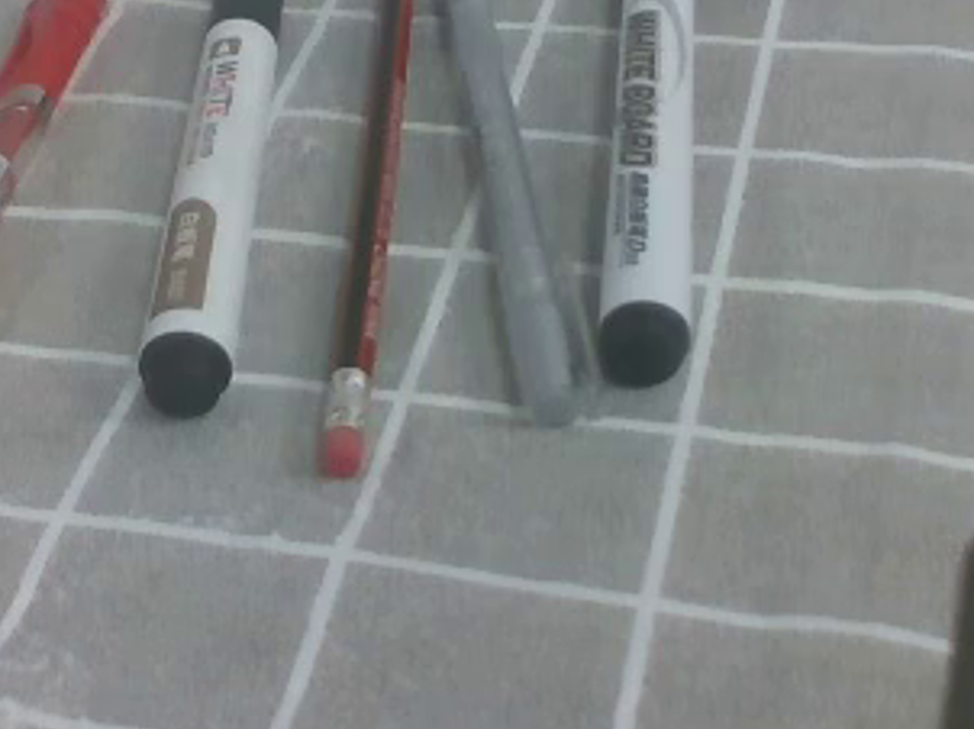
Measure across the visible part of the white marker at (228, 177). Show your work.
Actual span ≈ 1.5 cm
Edges: (179, 171), (259, 182)
Span in the image = √((259 − 179)² + (182 − 171)²) = 81 px
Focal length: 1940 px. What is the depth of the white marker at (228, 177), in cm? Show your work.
Distance from the camera = focal length × actual span ÷ span in the image = 1940 × 1.5 ÷ 81 = 35.9 cm
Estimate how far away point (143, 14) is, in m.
0.435
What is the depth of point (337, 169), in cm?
38.3
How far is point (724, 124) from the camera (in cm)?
38.3
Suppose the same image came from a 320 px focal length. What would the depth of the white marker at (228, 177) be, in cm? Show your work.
Distance from the camera = focal length × actual span ÷ span in the image = 320 × 1.5 ÷ 81 = 5.9 cm
